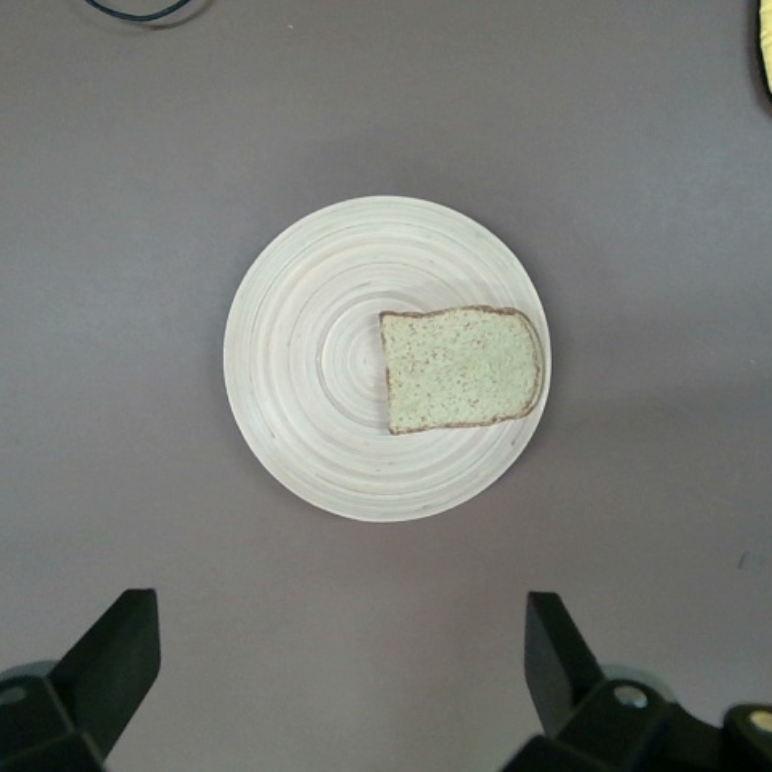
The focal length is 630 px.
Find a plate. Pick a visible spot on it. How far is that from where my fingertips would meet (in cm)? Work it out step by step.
Where the fingertips would meet: pixel (342, 628), depth ≈ 16.4 cm
Plate: pixel (303, 354), depth ≈ 60.5 cm
Forward = object depth − fingertip depth = 60.5 − 16.4 = 44.1 cm
Right of the fingertips ≈ -6.5 cm
Down from the fingertips ≈ -9.9 cm
Total distance = √(forward² + right² + down²) = √(44.1² + (-6.5)² + (-9.9)²) = 45.7 cm
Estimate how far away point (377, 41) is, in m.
0.575
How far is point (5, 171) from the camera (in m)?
0.601
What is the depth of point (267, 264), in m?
0.571
